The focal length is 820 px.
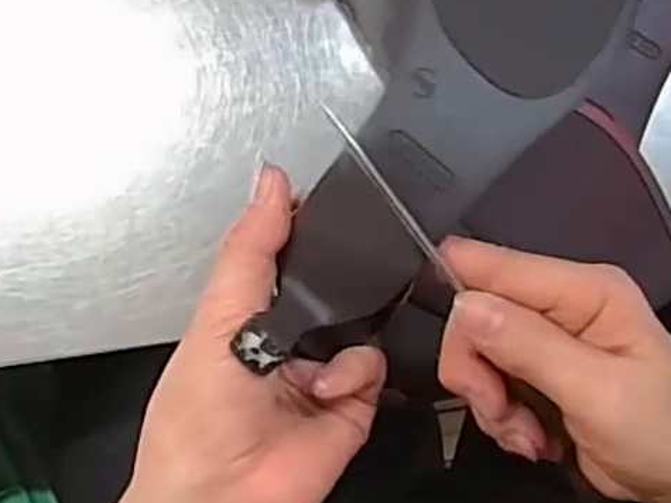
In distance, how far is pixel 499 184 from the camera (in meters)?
0.370

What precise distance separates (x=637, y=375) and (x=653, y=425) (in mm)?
18

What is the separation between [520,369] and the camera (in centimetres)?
27.0

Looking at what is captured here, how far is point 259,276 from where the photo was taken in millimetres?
291

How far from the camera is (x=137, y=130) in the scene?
15.43 inches

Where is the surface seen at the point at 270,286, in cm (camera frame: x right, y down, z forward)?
(-2.1, 1.2, 29.4)

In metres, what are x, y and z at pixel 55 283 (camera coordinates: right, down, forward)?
(-0.123, 0.015, 0.391)

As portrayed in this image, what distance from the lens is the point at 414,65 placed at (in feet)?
0.889

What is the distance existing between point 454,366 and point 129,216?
0.590 feet

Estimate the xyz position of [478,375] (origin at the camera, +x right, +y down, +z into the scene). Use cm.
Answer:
(5.1, 4.4, 28.2)

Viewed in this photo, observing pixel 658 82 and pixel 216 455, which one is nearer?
pixel 216 455

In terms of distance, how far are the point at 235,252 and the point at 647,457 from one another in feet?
0.507

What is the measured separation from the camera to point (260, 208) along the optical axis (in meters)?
0.290

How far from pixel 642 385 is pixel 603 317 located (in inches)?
1.06

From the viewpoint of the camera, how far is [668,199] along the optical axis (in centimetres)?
38.0

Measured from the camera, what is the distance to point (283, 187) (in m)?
0.292

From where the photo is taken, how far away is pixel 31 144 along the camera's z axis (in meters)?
0.393

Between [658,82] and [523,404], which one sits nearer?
[523,404]

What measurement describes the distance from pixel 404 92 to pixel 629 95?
0.522 ft

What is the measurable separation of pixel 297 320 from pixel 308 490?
2.35 inches
